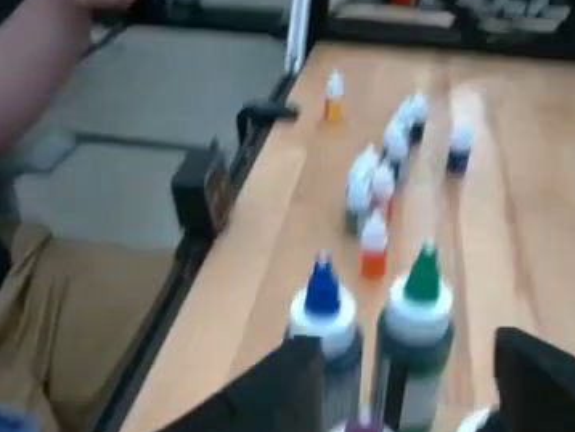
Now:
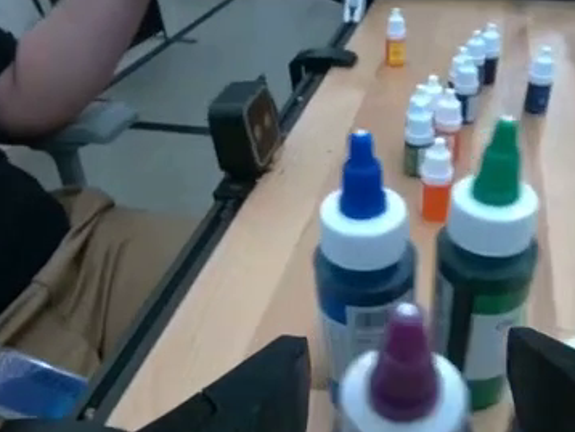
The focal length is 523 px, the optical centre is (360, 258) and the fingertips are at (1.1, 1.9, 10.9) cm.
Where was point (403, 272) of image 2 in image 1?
[353, 354]
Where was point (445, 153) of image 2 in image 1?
[381, 226]
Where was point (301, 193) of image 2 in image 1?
[255, 251]
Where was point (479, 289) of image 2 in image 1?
[410, 366]
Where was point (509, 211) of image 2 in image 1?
[431, 311]
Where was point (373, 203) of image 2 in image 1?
[331, 306]
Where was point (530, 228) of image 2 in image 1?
[447, 319]
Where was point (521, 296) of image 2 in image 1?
[441, 367]
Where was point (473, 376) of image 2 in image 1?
[405, 425]
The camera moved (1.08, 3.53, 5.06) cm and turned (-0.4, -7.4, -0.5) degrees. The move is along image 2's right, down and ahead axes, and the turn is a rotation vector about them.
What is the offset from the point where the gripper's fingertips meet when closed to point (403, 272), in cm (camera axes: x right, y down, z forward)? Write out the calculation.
Match in image 1: (353, 354)
Lens distortion: small
With the camera's turn undone = (353, 354) rotated by (0.4, 7.4, 0.5) degrees = (420, 351)
Shift in y = 351 - 272 = 79 px
Pixels from centre = 351 - 258 = 93 px
Depth = (focal length * move down - pixels from centre * move ahead) / shift = (523 * 3.53 - 93 * 5.06) / 79 = (1846.19 - 470.58) / 79 = 1375.61 / 79 = 17.4 cm
Right of the camera = (x - centre x) * depth / focal length = (403 - 360) * 17.4 / 523 = 1.4 cm
Down from the camera = (y - centre y) * depth / focal length = (272 - 258) * 17.4 / 523 = 0.5 cm
Offset = (right, down, depth) - fingertips = (1.4, 0.5, 17.4) - (1.1, 1.9, 10.9) = (0.3, -1.4, 6.5) cm
Is that point where the fingertips would close? no
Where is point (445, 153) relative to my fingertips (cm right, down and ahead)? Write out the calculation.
Match in image 1: (381, 226)
Lens distortion: small
With the camera's turn undone = (381, 226) rotated by (0.4, 7.4, 0.5) degrees = (450, 222)
Shift in y = 222 - 153 = 69 px
Pixels from centre = 222 - 258 = -36 px
Depth = (focal length * move down - pixels from centre * move ahead) / shift = (523 * 3.53 - (-36) * 5.06) / 69 = (1846.19 - (-182.16)) / 69 = 2028.35 / 69 = 29.4 cm
Right of the camera = (x - centre x) * depth / focal length = (445 - 360) * 29.4 / 523 = 4.8 cm
Down from the camera = (y - centre y) * depth / focal length = (153 - 258) * 29.4 / 523 = -5.9 cm
Offset = (right, down, depth) - fingertips = (4.8, -5.9, 29.4) - (1.1, 1.9, 10.9) = (3.7, -7.8, 18.5) cm
Is that point where the fingertips would close? no
